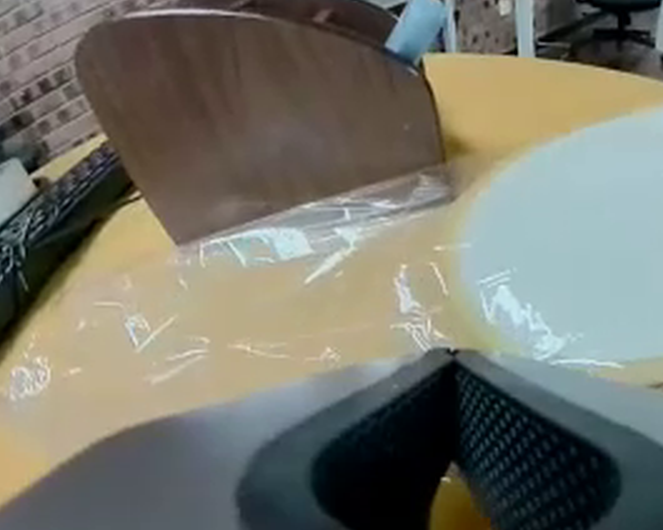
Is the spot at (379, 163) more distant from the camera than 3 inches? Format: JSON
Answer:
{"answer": true}
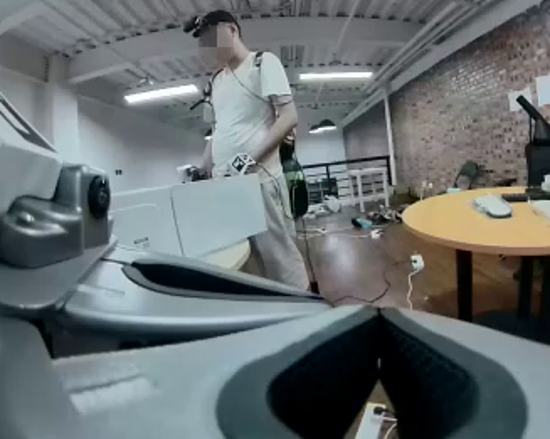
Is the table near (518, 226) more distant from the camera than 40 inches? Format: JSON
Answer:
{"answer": false}
